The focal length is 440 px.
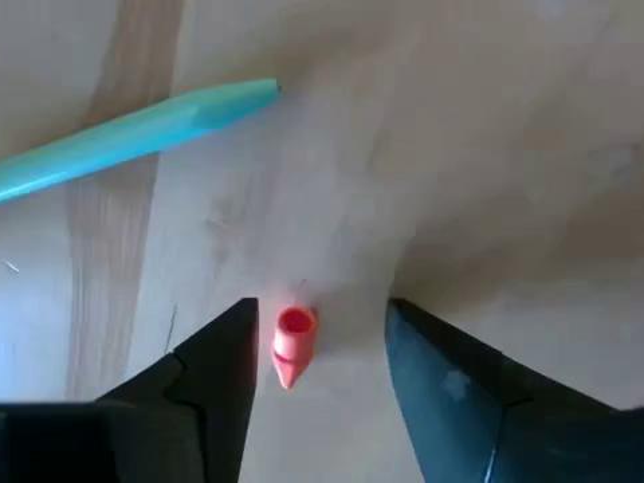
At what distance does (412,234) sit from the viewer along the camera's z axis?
0.322 ft

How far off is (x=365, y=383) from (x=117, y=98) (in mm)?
98

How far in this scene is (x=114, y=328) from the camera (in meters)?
0.129

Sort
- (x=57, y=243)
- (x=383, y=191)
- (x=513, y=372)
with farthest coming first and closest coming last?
(x=57, y=243)
(x=383, y=191)
(x=513, y=372)

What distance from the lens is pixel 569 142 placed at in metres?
0.084

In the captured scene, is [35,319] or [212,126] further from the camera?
[35,319]

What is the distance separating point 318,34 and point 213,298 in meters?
0.071

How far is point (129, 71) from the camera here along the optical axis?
0.087m

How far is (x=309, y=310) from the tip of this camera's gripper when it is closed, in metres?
0.007

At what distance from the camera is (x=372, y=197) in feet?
0.311

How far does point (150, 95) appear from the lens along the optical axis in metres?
0.089

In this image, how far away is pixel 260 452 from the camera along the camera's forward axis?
152mm

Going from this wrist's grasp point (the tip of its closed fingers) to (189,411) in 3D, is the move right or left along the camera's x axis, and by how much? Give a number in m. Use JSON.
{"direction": "left", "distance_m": 0.019}

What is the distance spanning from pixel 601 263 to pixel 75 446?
102mm

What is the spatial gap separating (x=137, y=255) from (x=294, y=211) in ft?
0.151

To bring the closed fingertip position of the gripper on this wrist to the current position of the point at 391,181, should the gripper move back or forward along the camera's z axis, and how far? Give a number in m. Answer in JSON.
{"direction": "back", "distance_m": 0.017}

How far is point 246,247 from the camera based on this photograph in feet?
0.349

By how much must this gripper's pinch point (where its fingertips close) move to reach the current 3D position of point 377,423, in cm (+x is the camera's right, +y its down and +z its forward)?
(1.5, 3.6, 2.4)

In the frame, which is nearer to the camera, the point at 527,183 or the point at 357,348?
the point at 527,183

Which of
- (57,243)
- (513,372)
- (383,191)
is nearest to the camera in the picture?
(513,372)

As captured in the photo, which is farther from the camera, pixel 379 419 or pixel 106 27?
pixel 379 419

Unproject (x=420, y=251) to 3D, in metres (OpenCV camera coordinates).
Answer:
(0.022, 0.002, 0.100)

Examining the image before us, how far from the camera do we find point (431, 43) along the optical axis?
7.8 centimetres

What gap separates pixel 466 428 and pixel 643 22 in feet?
0.231

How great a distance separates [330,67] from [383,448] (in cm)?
11.7

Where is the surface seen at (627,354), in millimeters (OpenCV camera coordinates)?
(72, 27, 108)

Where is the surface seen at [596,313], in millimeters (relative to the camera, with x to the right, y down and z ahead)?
(62, 16, 103)
